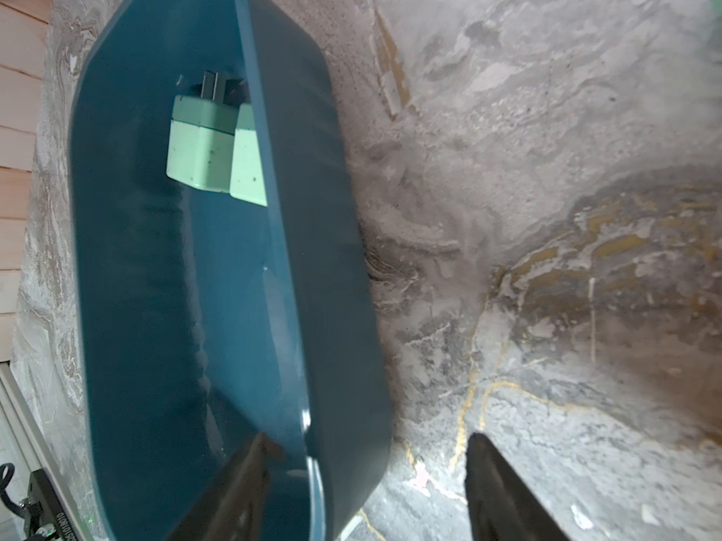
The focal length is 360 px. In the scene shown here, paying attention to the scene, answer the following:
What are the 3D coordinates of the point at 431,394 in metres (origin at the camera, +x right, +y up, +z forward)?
(0.030, -0.049, 0.155)

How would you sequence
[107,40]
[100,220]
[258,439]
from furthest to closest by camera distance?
[100,220] → [107,40] → [258,439]

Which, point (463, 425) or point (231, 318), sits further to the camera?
point (231, 318)

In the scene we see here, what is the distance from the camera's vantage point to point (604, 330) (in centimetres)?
11.7

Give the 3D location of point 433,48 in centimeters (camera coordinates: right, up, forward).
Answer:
(3.1, 8.8, 14.9)

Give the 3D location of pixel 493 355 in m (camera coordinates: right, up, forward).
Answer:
(0.051, -0.030, 0.139)

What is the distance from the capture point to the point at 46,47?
44.7 centimetres

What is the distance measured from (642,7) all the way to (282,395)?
214 mm

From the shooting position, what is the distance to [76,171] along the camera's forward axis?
204mm

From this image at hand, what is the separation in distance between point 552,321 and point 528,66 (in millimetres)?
87

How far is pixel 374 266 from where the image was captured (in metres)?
0.169

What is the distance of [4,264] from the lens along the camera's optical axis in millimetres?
493

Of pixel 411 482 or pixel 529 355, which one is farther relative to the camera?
pixel 411 482

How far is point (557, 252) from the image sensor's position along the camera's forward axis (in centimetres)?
12.4

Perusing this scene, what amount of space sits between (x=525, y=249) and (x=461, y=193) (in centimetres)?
3.2

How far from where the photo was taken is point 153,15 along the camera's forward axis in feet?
0.580

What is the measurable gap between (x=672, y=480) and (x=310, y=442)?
0.356ft

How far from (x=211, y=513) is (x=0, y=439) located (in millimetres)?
693

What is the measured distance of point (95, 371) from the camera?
0.202 metres

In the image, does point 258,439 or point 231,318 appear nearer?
point 258,439

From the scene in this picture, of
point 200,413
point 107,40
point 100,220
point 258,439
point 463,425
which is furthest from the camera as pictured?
point 200,413

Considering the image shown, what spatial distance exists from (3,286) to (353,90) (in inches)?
23.06

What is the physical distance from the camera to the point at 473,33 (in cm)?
13.9
